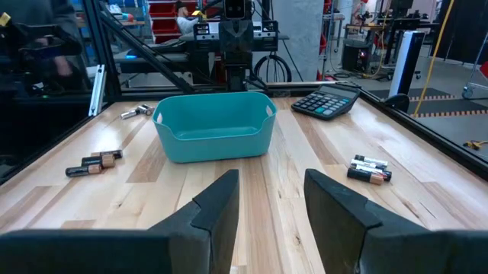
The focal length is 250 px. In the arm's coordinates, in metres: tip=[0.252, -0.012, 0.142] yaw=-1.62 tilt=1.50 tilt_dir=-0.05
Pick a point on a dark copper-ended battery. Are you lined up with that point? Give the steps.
Dark copper-ended battery: pixel (77, 171)
Where the gripper would land if it went straight down: below the picture
Gap right in the picture: about -0.278 m
Gap up in the picture: about 0.238 m
Picture right, in the arm's axes = (cos(yaw), sin(yaw)) = (cos(-1.62), sin(-1.62)) = (-0.049, -0.999)
Picture up, in the arm's axes = (-sin(yaw), cos(yaw)) = (0.999, -0.049)
Move = gap right * picture right + gap up * picture up = -0.278 * (-0.049, -0.999) + 0.238 * (0.999, -0.049) = (0.251, 0.266) m
Target = tip + move = (0.252, -0.012) + (0.251, 0.266) = (0.503, 0.254) m
Length of the move = sqrt(0.251^2 + 0.266^2) = 0.366 m
Lined up (within 0.02 m)? 0.366 >= 0.02, so no
